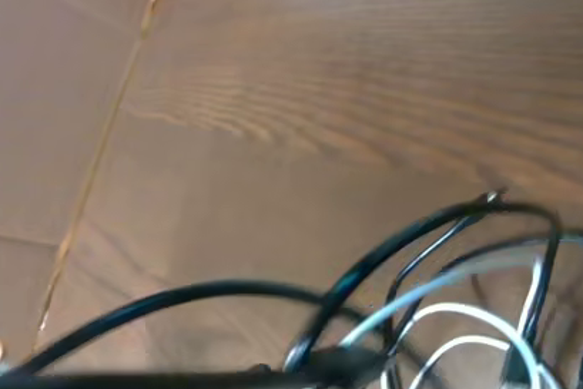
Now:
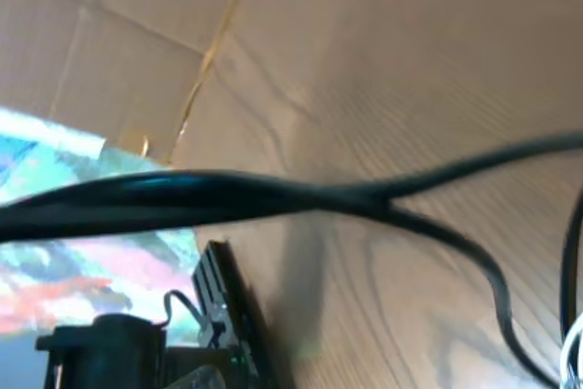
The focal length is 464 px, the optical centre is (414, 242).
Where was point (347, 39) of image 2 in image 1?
[193, 213]
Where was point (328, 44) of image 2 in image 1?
[178, 220]
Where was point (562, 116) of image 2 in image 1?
[363, 249]
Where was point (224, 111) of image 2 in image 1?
[86, 296]
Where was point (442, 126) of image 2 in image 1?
[282, 273]
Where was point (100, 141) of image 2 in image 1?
out of view
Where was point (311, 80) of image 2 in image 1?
[167, 253]
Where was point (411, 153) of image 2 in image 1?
[262, 300]
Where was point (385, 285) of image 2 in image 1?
out of view
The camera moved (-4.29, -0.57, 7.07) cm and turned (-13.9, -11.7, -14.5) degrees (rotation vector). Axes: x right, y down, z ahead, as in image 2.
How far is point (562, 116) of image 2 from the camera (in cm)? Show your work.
Match in image 1: (363, 249)
Lens distortion: small
With the camera's turn undone = (363, 249) rotated by (13.9, 11.7, 14.5) degrees = (472, 134)
Parallax in x = 472 − 562 = -90 px
Pixels from centre = 472 − 414 = 58 px
Depth = (focal length × move right − pixels from centre × move ahead) / parallax = (464 × (-4.29) − 58 × 7.07) / (-90) = (-1990.56 − 410.06) / (-90) = -2400.62 / (-90) = 26.7 cm
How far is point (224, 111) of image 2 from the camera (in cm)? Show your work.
Match in image 1: (86, 296)
Lens distortion: small
With the camera's turn undone = (86, 296) rotated by (13.9, 11.7, 14.5) degrees = (217, 119)
Parallax in y = 119 − 111 = 8 px, too small to triangulate
Estimated depth ≈ 67.8 cm
